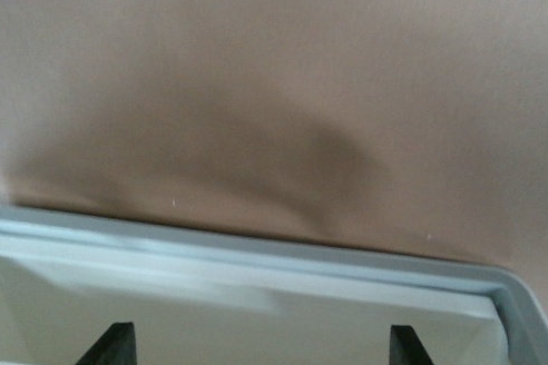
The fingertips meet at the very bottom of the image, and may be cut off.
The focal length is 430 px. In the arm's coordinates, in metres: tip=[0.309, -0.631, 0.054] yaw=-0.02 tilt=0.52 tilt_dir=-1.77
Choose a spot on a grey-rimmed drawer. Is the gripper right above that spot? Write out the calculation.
Grey-rimmed drawer: pixel (265, 249)
Where the gripper would land: (277, 259)
Error right in the image ≈ -0.006 m
Error up in the image ≈ 0.002 m
Image right, in the arm's axes = (cos(yaw), sin(yaw)) = (cos(-0.02), sin(-0.02)) = (1.000, -0.020)
Image up, in the arm's axes = (-sin(yaw), cos(yaw)) = (0.020, 1.000)
Move = error right × image right + error up × image up = -0.006 × (1.000, -0.020) + 0.002 × (0.020, 1.000) = (-0.006, 0.002) m
Target = tip + move = (0.309, -0.631) + (-0.006, 0.002) = (0.303, -0.629) m
Distance to move = √((-0.006)² + 0.002²) = 0.006 m
Lined up (within 0.02 m)? 0.006 < 0.02, so yes
